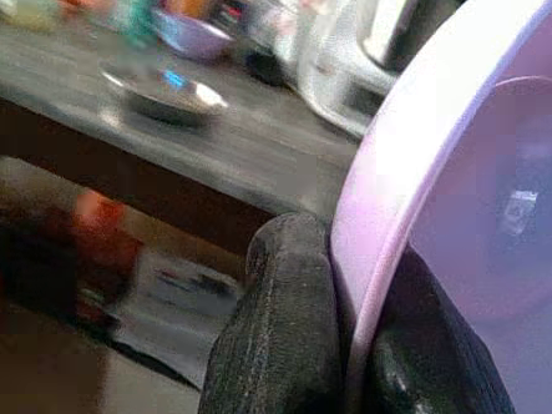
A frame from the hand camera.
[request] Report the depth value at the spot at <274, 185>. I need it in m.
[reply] about 0.542 m
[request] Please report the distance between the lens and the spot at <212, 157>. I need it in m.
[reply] about 0.549 m
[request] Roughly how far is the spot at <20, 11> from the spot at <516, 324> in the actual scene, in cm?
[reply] about 83.0 cm
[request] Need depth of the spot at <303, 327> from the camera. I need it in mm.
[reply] about 62 mm
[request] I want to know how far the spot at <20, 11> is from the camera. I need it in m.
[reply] about 0.753 m
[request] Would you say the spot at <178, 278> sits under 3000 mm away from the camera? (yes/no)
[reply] yes
